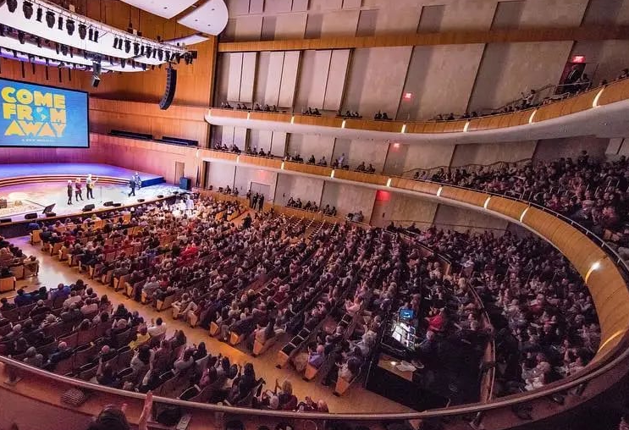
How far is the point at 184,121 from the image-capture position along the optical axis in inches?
769

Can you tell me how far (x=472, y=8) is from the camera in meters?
14.5

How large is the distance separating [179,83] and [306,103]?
885 centimetres

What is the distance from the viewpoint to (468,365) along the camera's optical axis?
6.34 m

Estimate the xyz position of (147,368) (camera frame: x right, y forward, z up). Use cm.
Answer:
(-255, 456, -230)

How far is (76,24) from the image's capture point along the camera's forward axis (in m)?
10.0

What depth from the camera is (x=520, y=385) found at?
5.32 metres

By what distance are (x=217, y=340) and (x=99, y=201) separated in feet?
35.7

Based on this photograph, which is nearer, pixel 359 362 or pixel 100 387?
pixel 100 387

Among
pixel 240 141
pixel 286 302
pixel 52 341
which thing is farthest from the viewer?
pixel 240 141

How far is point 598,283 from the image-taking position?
6032 millimetres

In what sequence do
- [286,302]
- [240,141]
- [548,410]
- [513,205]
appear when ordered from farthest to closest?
[240,141] > [513,205] > [286,302] > [548,410]

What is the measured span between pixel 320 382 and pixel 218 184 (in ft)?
52.8

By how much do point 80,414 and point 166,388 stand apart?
2.53m

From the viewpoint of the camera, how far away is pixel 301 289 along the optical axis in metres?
8.85

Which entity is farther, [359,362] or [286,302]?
[286,302]

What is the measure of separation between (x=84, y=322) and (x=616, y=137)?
1515 cm

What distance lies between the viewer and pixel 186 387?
4722mm

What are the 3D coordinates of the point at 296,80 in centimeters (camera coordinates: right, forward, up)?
(-122, 1774, 749)

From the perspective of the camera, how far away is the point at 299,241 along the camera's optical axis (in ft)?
42.1

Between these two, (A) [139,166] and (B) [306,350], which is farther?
(A) [139,166]

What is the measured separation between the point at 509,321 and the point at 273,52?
1682 centimetres

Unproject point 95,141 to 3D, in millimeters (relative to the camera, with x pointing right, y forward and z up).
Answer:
(-14961, 19648, 4963)
